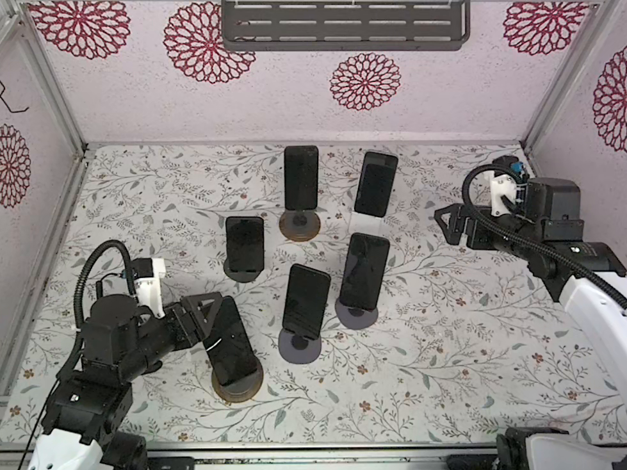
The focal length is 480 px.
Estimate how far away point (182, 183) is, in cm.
116.0
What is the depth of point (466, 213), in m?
0.738
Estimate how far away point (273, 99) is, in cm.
118.8
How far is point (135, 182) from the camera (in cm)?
116.1
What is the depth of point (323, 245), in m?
1.044
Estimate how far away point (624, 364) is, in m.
0.474
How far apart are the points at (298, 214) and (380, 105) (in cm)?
36.8
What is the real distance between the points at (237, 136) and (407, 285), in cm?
58.3
